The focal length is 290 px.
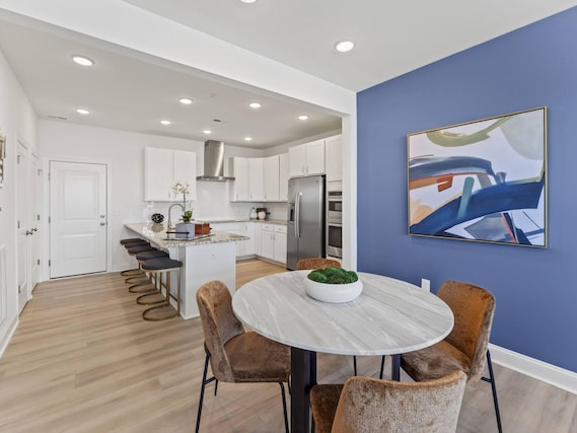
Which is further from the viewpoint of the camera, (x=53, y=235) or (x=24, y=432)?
(x=53, y=235)

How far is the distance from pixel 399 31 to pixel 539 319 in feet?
7.96

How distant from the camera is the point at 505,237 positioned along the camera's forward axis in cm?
227

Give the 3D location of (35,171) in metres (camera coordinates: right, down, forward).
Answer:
(-3.75, -0.66, 4.19)

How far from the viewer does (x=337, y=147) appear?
4368 mm

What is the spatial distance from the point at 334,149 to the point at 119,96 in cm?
297

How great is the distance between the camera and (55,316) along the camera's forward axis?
3153mm

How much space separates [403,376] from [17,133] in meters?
4.46

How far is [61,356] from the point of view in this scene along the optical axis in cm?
238

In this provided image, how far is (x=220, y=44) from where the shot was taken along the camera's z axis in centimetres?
233

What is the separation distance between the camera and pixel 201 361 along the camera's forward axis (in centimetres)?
235

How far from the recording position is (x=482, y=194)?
238 centimetres

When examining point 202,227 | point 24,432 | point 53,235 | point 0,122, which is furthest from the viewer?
point 53,235

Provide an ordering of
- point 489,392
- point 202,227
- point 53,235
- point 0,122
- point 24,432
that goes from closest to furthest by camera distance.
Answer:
point 24,432 → point 489,392 → point 0,122 → point 202,227 → point 53,235

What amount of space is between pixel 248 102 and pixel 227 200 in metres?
3.17

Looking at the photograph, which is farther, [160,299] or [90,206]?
[90,206]

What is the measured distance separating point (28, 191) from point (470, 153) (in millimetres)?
5089

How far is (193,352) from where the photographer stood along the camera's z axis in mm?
2494

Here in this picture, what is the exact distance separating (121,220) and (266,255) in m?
2.82

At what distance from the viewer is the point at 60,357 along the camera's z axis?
2361mm

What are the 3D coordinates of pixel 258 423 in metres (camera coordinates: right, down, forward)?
(-0.18, 1.23, 1.70)

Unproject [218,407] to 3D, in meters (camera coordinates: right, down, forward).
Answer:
(-0.45, 1.22, 1.83)

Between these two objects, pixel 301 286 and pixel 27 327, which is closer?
pixel 301 286
